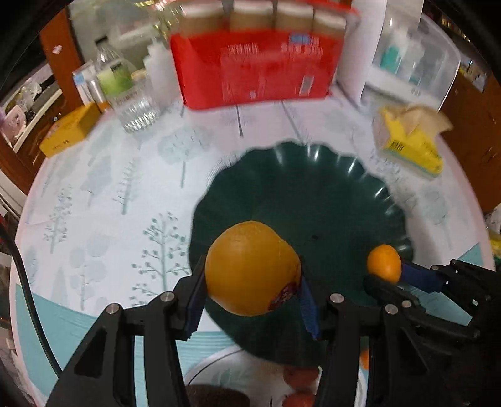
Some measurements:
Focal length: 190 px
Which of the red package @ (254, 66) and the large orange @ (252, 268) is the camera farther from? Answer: red package
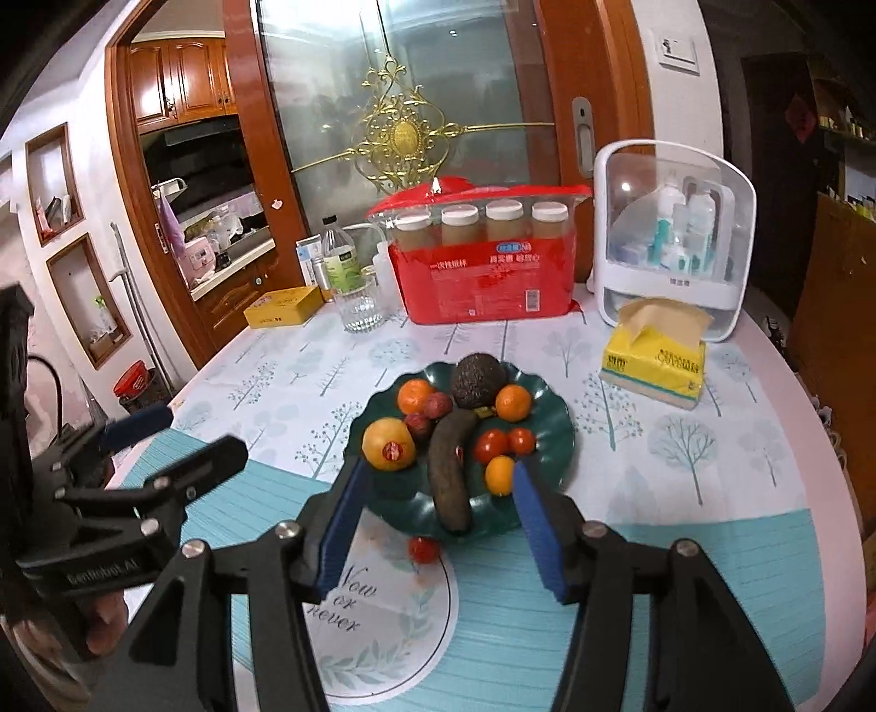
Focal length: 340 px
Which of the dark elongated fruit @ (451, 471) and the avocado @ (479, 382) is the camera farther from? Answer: avocado
